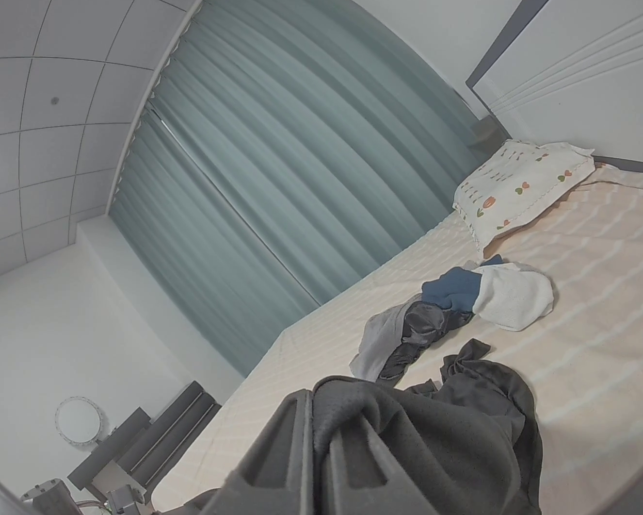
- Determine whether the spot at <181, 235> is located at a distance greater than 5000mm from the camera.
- No
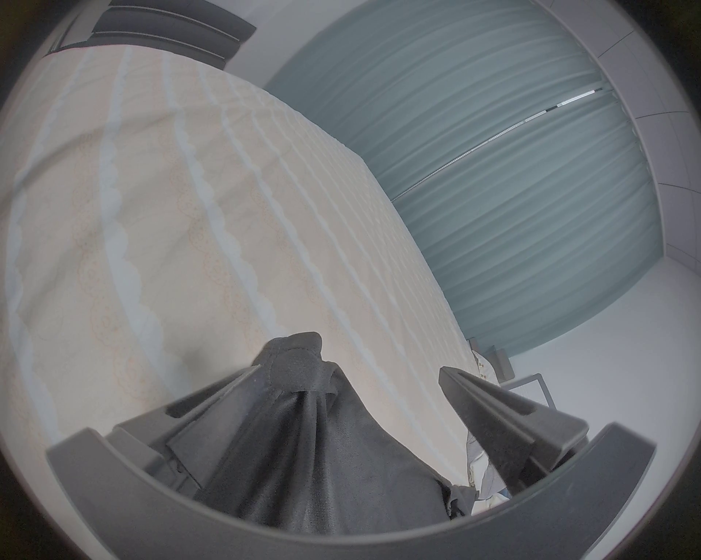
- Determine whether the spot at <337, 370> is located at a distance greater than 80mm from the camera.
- Yes
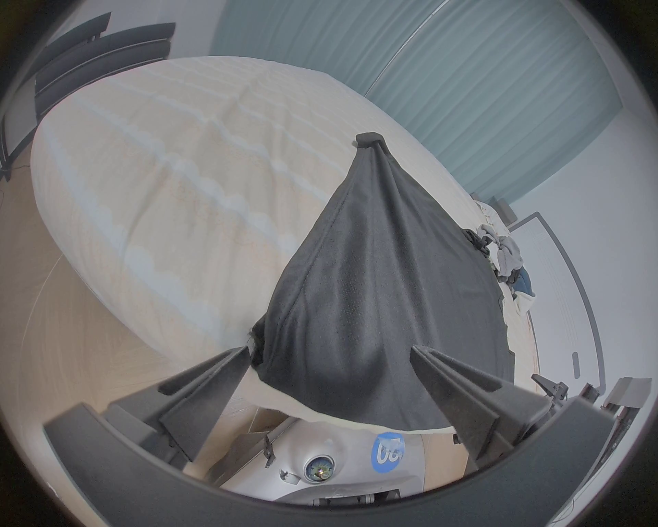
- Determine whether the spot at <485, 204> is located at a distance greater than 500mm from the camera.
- Yes
